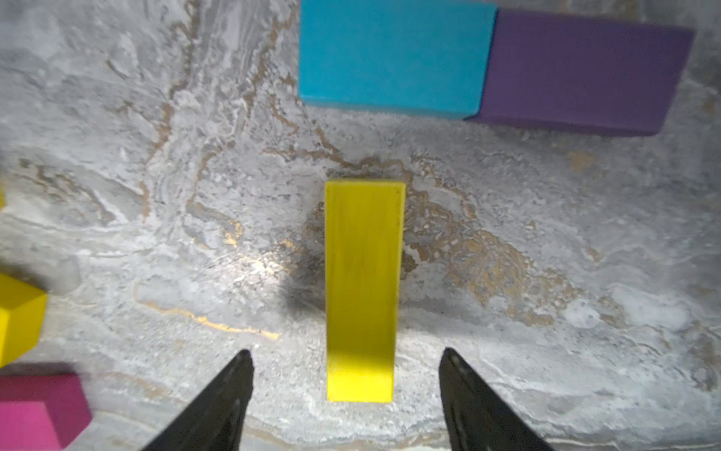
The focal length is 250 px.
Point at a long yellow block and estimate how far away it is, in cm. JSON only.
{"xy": [363, 289], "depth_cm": 9.3}
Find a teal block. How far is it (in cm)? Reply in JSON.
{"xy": [394, 58], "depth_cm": 8.2}
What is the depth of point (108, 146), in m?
0.103
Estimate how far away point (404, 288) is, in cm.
11.5
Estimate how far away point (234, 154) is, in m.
0.103
